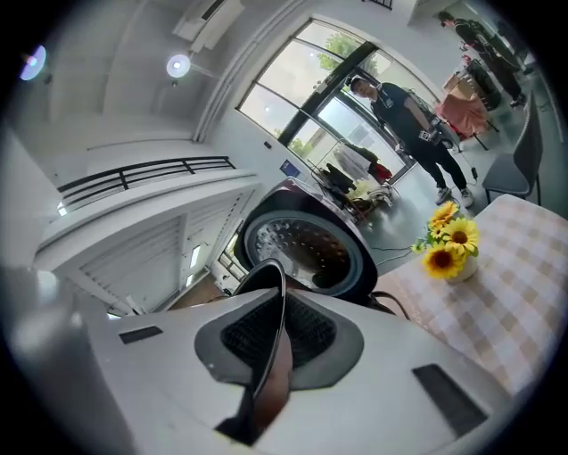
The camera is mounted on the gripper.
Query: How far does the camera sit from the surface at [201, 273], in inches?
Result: It's roughly 227.1 in from the lens.
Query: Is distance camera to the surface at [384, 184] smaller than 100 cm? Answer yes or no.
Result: no
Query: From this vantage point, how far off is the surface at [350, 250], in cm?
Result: 18.9 cm.
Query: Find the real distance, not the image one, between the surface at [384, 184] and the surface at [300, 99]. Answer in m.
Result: Best guess: 2.708 m.
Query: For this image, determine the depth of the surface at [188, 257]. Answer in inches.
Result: Roughly 144.0 in from the viewpoint.
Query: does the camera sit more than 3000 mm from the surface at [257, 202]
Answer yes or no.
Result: yes
